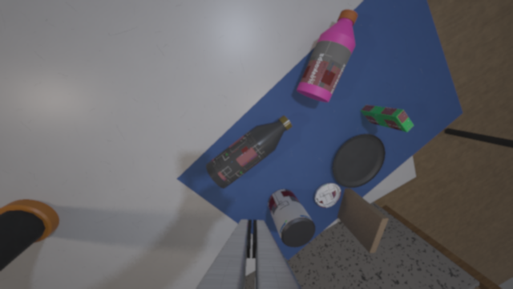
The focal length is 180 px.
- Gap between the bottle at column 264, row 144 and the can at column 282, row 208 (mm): 108 mm
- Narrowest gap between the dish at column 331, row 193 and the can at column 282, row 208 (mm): 50 mm
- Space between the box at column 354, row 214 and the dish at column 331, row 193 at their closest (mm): 21 mm
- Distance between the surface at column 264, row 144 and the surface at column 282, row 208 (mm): 153 mm
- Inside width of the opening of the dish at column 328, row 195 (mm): 67 mm
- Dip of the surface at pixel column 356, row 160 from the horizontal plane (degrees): 0°
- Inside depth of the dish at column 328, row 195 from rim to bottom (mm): 11 mm
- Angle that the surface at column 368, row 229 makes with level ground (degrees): 90°
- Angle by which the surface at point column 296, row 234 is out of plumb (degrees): 90°
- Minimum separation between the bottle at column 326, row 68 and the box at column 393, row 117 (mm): 113 mm
